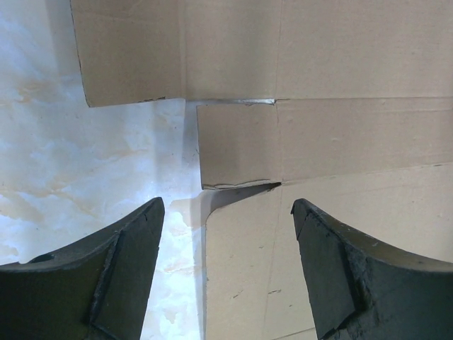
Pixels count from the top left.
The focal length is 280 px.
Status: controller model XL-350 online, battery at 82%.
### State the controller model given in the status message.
XL-350

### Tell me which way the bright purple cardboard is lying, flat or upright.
The cardboard is brown, not purple, and it is lying flat.

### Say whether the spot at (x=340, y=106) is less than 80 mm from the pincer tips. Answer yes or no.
No

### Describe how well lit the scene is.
Fairly bright, with soft shadows

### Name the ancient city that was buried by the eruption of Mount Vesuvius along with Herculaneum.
Pompeii

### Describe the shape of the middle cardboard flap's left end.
Squared off, roughly rectangular

